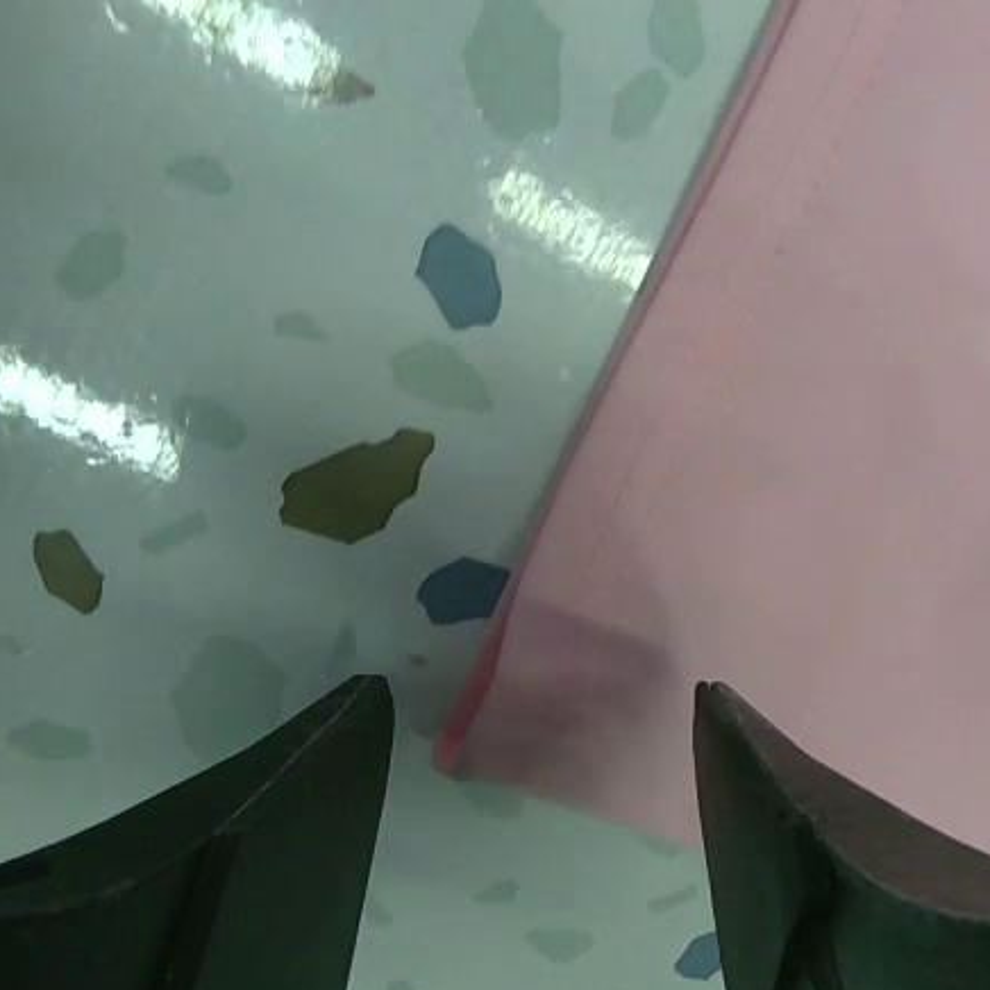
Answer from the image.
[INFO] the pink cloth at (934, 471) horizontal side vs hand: right
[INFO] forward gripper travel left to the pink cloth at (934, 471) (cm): 4
